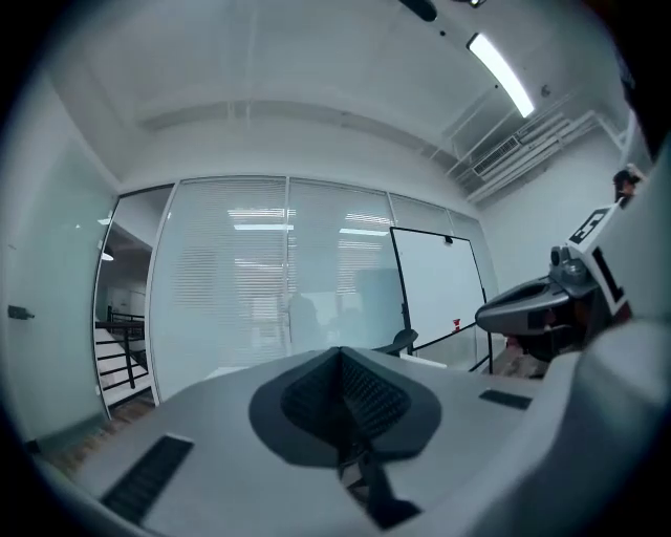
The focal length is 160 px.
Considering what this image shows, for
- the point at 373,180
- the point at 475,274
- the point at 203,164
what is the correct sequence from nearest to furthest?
1. the point at 203,164
2. the point at 475,274
3. the point at 373,180

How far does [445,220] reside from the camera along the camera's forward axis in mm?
1900

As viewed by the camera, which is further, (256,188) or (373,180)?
(373,180)

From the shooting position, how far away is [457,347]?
1.439 m

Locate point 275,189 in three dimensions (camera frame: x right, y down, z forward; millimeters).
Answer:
(-542, -715, 1279)

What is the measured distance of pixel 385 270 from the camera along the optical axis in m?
1.376

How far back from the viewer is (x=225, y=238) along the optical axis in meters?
1.055

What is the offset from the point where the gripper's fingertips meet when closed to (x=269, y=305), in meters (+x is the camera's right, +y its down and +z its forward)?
(-0.464, 0.201, 0.925)

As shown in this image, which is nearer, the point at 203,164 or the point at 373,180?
the point at 203,164

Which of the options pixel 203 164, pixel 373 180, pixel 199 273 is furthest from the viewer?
pixel 373 180

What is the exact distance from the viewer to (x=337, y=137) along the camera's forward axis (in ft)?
5.597

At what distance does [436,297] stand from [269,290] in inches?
49.09

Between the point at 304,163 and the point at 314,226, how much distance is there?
2.487 feet

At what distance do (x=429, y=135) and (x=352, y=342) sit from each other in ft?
10.092

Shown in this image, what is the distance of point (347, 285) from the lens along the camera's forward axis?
1.234 metres

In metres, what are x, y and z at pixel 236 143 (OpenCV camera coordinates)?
(-1.060, -1.346, 1.256)

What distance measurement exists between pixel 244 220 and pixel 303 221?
18.80 inches

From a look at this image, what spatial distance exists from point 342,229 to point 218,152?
1518 mm

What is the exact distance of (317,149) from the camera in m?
1.542

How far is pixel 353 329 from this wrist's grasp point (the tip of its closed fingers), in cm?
112.9

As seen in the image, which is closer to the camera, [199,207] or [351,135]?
[199,207]

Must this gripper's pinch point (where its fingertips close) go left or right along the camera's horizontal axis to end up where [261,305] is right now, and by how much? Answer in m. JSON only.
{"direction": "left", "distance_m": 0.520}

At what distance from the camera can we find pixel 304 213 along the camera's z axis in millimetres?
1300

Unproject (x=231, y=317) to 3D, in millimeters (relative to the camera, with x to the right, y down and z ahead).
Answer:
(-710, 327, 937)

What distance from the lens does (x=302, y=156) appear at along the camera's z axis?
4.758ft

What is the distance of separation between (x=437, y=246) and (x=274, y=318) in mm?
1438

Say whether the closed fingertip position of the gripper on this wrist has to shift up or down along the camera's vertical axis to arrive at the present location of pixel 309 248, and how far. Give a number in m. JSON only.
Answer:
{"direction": "up", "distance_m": 0.220}
